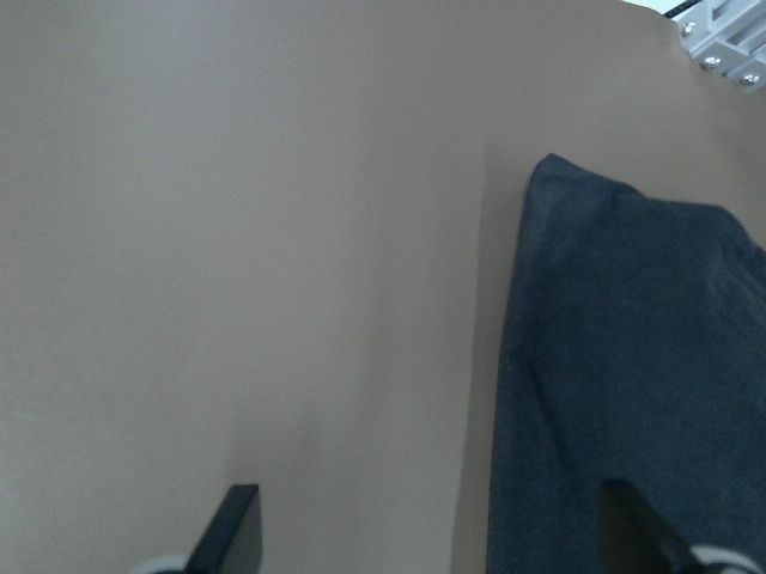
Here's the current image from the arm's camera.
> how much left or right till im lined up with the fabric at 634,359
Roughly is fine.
right 4 in
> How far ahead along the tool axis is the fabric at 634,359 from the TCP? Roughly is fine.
4 in
